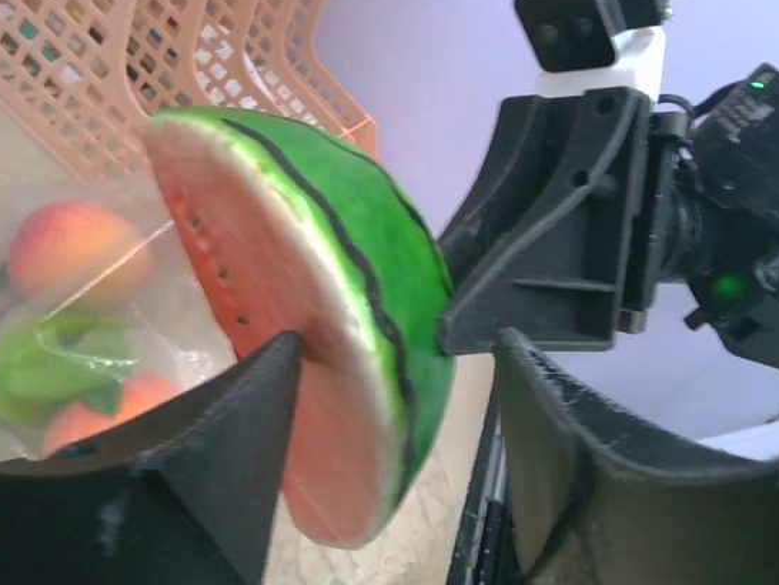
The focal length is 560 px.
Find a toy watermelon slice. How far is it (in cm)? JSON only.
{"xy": [304, 241], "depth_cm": 13.4}
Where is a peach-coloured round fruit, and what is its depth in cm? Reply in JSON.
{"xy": [73, 241], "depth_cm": 31.7}
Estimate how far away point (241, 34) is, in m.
0.522
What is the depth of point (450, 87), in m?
0.676
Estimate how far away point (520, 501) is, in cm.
11.4
